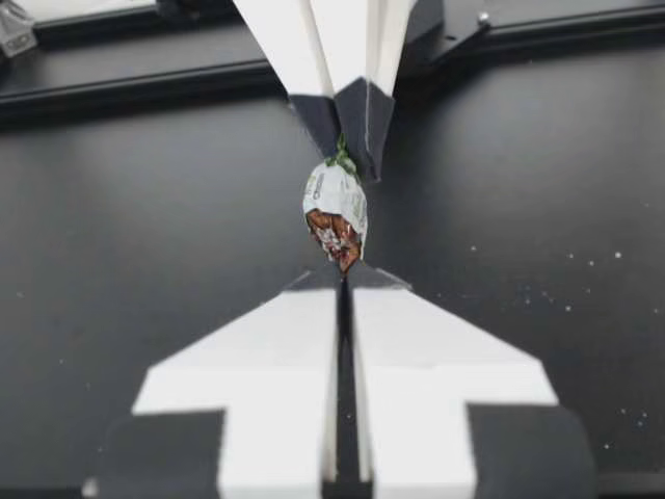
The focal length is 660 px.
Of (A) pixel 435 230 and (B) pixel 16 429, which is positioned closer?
(B) pixel 16 429

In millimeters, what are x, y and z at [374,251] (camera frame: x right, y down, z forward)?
(14, 3, 422)

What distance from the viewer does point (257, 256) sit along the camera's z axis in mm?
436

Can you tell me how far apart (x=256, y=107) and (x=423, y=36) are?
0.16 metres

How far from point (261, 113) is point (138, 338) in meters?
0.24

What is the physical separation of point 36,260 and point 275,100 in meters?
0.24

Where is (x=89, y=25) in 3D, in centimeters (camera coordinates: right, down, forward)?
(-29.6, -24.9, 74.5)

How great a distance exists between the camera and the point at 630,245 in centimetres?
39.0

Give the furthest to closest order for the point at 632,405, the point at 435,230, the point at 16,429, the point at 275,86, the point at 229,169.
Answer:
the point at 275,86 > the point at 229,169 > the point at 435,230 > the point at 16,429 > the point at 632,405

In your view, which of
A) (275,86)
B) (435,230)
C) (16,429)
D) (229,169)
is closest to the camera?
(16,429)

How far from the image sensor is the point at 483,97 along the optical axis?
1.748 ft

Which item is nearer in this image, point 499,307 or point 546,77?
point 499,307

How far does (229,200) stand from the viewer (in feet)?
1.60

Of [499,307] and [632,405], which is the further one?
[499,307]

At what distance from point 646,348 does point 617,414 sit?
0.143 ft

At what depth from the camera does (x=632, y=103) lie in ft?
1.62

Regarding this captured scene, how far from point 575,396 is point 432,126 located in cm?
25.6

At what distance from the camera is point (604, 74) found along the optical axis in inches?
20.80

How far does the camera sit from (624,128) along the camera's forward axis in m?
0.47

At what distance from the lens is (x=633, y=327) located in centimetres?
34.8

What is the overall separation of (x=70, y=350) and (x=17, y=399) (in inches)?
1.54

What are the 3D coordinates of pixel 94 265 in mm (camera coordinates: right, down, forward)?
(-178, 14, 456)

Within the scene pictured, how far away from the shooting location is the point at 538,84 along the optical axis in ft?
1.75
